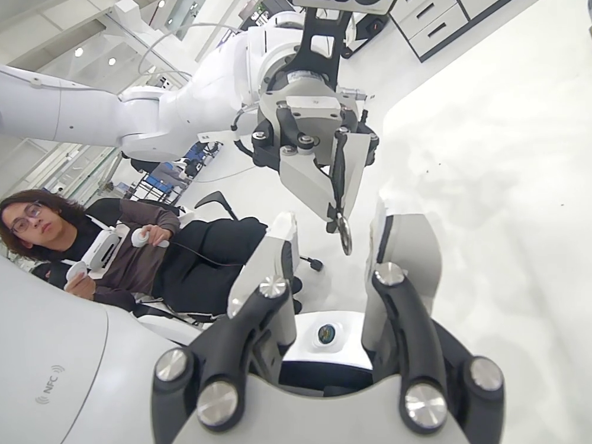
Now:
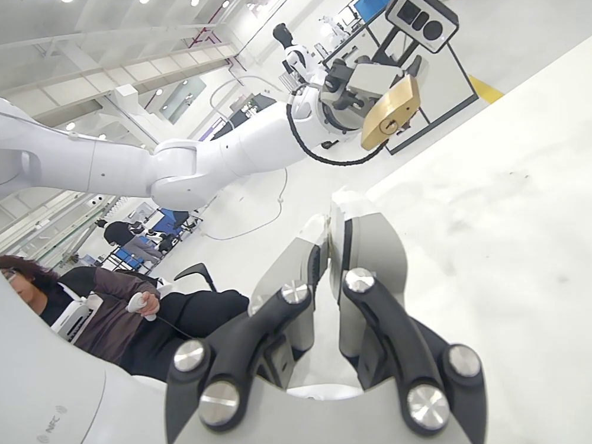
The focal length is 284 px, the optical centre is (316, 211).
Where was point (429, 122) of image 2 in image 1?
[469, 19]
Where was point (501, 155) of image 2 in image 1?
[590, 53]
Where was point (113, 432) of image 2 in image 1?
[120, 383]
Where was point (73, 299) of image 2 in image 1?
[102, 228]
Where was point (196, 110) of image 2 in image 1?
[203, 22]
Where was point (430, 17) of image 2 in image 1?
moved
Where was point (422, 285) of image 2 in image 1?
[464, 234]
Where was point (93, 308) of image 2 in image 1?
[122, 236]
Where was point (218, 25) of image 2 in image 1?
out of view
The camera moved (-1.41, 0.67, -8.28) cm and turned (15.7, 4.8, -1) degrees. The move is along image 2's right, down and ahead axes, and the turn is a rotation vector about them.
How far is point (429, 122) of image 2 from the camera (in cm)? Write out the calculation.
Same point in image 1: (469, 19)
Lens distortion: too large to triangulate
Depth by eye: about 231.0 cm
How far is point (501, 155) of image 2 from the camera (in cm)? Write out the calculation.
Same point in image 1: (590, 53)
Lens distortion: too large to triangulate
Depth by eye: about 39.0 cm
